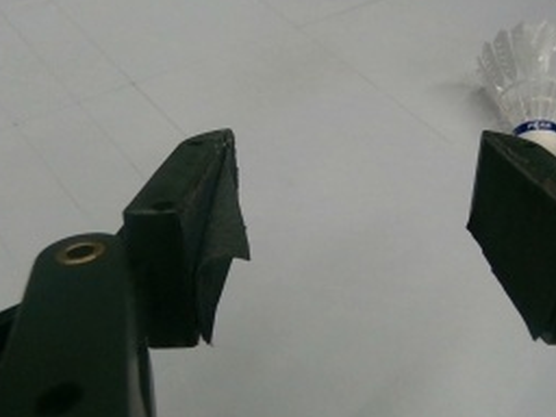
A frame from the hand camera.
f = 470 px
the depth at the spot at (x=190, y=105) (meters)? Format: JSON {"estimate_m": 0.260}
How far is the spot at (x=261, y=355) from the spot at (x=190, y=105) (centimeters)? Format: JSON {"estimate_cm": 14.3}
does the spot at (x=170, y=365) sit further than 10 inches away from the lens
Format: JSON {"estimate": false}
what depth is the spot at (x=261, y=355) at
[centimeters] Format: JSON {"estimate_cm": 17.8}
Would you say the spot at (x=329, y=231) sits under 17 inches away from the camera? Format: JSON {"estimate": true}
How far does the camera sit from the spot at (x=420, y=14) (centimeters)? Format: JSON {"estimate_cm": 35.5}
